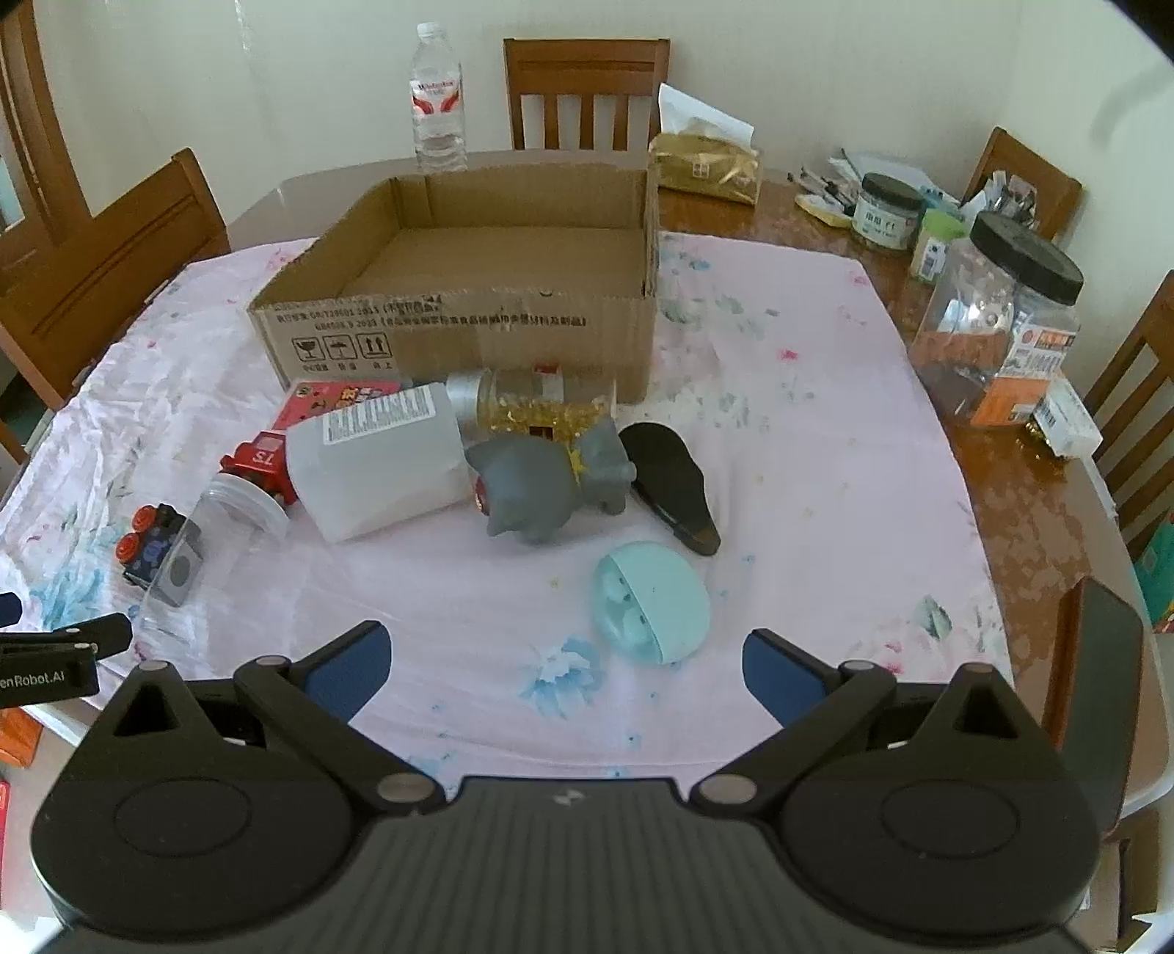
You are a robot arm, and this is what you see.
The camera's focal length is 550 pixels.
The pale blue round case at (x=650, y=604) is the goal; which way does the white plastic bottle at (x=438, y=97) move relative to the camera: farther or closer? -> closer
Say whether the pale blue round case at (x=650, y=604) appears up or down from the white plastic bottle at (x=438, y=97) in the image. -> down
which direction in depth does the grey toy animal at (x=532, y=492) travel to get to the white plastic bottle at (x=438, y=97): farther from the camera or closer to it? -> farther
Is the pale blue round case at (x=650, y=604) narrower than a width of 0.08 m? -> Yes.
